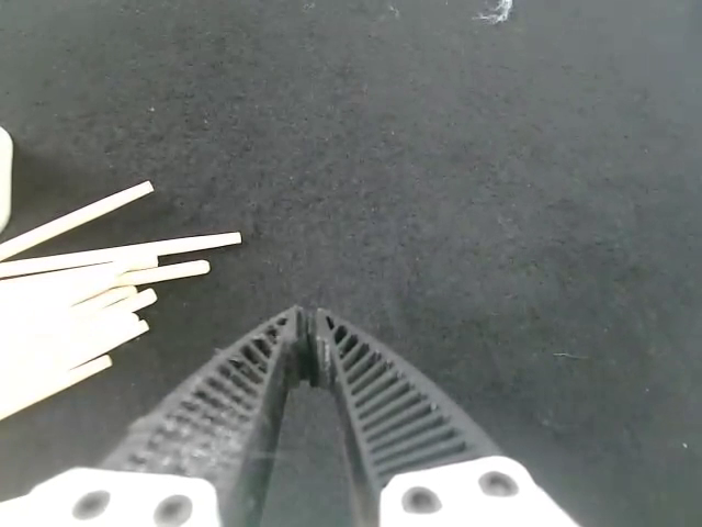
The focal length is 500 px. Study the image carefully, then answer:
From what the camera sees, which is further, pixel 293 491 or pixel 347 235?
pixel 347 235

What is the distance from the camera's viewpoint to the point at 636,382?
17.8 cm

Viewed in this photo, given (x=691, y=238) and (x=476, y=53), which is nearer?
(x=691, y=238)

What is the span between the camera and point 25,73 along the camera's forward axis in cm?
25.5

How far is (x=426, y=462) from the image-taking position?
0.086 m

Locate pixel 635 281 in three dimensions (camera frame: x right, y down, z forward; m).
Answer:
(0.113, 0.010, 0.194)

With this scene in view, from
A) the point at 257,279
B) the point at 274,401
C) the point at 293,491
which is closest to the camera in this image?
the point at 274,401

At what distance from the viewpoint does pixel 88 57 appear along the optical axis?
258 millimetres

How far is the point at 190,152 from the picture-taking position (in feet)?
0.752

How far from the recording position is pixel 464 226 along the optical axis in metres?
0.208

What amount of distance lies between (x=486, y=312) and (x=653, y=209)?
0.086m

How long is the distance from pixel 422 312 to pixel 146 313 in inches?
4.24

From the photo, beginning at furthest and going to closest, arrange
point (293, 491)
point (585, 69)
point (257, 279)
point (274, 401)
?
point (585, 69) → point (257, 279) → point (293, 491) → point (274, 401)

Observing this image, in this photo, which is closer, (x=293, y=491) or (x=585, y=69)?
(x=293, y=491)

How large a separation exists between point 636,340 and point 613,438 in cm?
3.8

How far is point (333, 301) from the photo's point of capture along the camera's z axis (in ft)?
0.640

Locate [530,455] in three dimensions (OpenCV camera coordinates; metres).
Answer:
(0.063, 0.067, 0.170)

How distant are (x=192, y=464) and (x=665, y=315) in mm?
180

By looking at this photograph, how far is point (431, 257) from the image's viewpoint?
20.2cm

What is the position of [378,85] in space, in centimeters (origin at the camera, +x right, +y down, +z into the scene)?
(1.6, -8.4, 24.3)

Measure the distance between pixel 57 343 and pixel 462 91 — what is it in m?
0.205

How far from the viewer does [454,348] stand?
0.186 meters

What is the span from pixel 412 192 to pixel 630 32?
14.8cm
